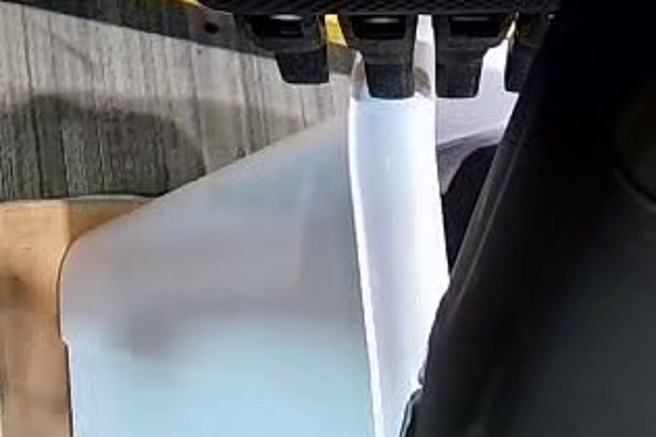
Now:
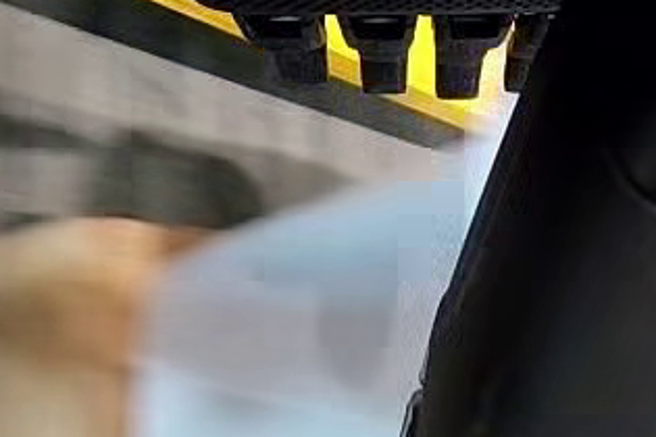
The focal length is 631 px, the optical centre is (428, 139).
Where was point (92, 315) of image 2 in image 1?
[13, 295]
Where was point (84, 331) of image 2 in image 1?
[6, 312]
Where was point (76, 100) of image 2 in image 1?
out of view
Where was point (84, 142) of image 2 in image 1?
out of view
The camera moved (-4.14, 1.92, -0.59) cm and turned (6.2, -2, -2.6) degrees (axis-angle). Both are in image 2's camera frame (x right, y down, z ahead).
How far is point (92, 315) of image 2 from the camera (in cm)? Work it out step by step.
Same point in image 1: (13, 295)
Lens distortion: small
With the camera's turn undone = (13, 295) rotated by (-6.2, 2, 2.6) degrees = (23, 346)
Disparity in x = 23 - 92 = -69 px
Pixels from centre = 23 - 428 = -405 px
Depth = (focal length * move right - pixels from centre * move ahead) / disparity = (631 * (-4.14) - (-405) * (-0.59)) / (-69) = (-2612.34 - 238.95) / (-69) = -2851.29 / (-69) = 41.3 cm
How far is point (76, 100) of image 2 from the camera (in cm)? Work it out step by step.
Same point in image 1: out of view, so can't triangulate
Estimated depth ≈ 54.5 cm
